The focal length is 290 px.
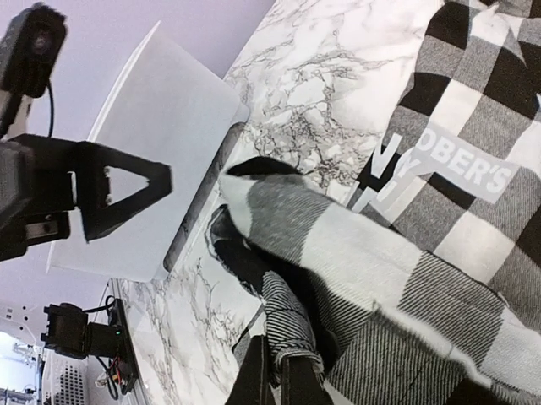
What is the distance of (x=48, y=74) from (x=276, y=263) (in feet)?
0.571

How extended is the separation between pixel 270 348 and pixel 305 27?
0.419 meters

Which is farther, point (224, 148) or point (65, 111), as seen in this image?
point (65, 111)

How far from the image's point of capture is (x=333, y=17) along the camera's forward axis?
330 mm

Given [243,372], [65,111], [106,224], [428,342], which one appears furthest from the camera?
[65,111]

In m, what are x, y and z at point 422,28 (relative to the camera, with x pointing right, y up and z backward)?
(0.152, 0.165, -0.217)

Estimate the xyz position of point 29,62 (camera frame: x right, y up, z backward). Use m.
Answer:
(-0.133, 0.079, -0.114)

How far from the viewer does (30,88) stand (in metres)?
0.124

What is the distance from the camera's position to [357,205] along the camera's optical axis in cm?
19.5

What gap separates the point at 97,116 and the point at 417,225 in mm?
569

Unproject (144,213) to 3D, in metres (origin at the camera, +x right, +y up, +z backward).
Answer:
(-0.150, -0.016, -0.347)

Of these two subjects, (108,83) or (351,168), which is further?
(108,83)

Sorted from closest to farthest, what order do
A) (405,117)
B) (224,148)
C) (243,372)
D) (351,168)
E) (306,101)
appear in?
(243,372), (405,117), (351,168), (306,101), (224,148)

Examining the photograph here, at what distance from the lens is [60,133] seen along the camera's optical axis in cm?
46.9

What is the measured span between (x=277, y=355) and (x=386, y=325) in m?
0.054

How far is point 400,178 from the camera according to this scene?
17.8 centimetres

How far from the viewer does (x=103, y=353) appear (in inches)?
15.92

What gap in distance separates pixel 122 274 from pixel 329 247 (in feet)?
1.087

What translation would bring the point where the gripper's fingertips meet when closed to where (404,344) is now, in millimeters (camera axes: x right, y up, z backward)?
(58, -9, -9)

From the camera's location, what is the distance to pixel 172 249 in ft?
1.354

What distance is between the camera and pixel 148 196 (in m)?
0.156

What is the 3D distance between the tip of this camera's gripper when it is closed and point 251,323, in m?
0.166

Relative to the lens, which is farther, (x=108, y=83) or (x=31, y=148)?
(x=108, y=83)

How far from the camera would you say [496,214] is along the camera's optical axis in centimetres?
11.2

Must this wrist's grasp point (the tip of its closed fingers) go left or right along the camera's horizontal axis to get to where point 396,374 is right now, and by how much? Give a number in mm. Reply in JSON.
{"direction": "right", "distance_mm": 56}

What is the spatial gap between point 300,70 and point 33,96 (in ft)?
0.967

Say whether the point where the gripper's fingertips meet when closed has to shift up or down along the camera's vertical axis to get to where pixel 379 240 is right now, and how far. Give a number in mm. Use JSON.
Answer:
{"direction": "up", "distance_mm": 34}
